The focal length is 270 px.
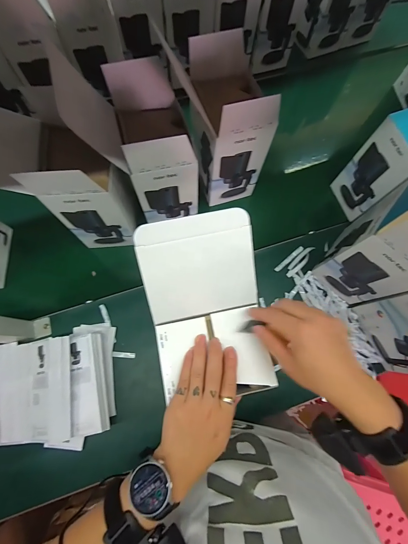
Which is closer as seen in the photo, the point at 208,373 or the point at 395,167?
the point at 208,373

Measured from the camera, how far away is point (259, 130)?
47.1cm

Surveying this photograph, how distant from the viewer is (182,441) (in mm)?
313

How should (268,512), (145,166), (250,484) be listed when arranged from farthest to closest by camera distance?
1. (145,166)
2. (250,484)
3. (268,512)

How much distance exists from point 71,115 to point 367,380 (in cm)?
46.1

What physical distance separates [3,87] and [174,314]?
657mm

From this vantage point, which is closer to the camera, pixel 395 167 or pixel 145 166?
pixel 145 166

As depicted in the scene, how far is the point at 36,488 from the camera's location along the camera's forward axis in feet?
1.788

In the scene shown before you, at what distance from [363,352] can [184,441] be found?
467 millimetres

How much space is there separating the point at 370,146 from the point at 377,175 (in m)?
0.060

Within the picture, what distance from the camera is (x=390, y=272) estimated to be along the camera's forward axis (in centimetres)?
44.6

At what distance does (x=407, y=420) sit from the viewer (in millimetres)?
269

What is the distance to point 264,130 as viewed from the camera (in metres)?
0.474

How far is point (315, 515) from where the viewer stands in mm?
273

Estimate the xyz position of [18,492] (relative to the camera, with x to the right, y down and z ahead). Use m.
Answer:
(-0.368, 0.437, 0.530)

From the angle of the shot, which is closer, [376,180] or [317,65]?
[376,180]

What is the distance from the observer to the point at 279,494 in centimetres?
28.5

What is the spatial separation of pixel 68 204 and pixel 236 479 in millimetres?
477

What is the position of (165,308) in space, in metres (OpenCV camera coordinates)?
(-0.051, 0.049, 0.362)

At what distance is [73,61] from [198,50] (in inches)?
12.34

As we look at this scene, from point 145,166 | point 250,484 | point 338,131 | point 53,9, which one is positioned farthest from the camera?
point 338,131

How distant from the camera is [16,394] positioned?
1.723ft

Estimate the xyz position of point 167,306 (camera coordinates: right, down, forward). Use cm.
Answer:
(-4.9, 4.6, 36.1)
